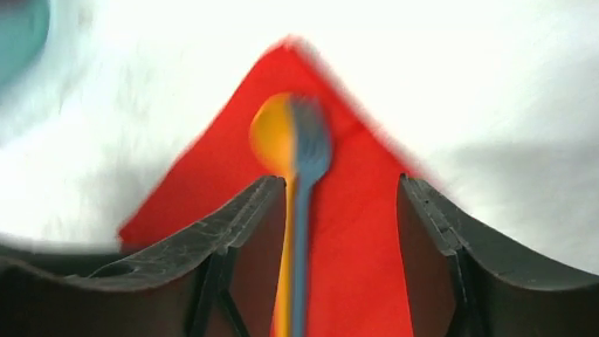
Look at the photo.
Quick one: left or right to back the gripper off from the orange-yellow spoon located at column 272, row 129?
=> Right.
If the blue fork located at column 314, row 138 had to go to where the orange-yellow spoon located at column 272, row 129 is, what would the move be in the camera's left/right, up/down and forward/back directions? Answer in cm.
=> 2.4 centimeters left; 0.5 centimeters up; 1.0 centimeters forward.
